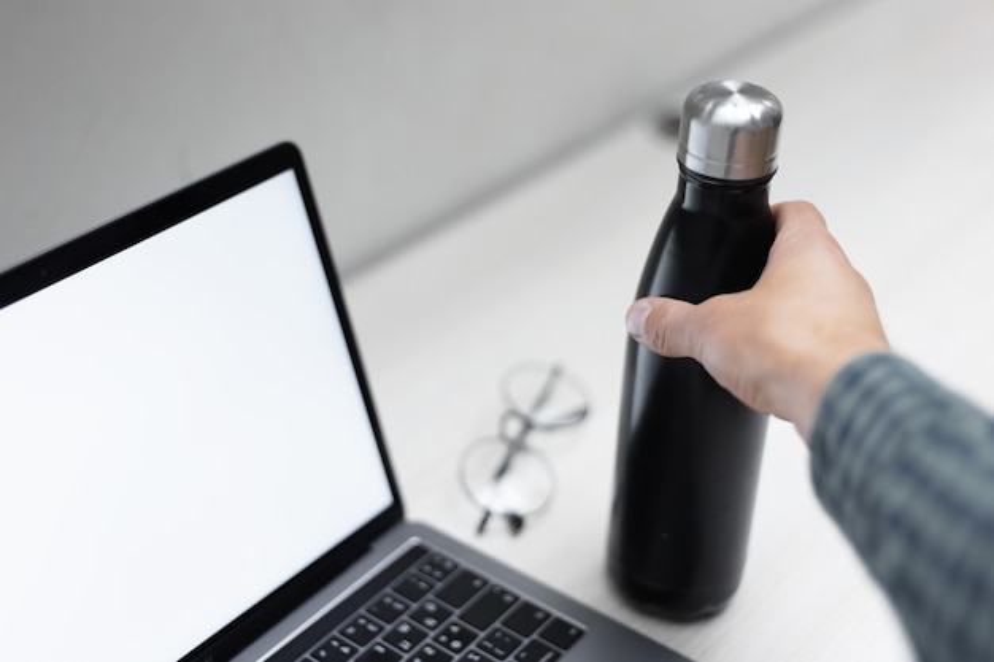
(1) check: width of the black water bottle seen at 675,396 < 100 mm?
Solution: Yes.
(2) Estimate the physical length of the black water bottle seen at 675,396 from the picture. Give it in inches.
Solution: ~9.9 in.
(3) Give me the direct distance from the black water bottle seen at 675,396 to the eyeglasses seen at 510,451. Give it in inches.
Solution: ~8.2 in.
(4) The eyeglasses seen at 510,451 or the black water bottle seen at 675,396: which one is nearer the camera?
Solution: The black water bottle.
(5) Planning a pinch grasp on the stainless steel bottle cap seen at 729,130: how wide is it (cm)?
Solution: ~4.5 cm.
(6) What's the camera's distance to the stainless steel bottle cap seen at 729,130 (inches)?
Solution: ~30.1 in.
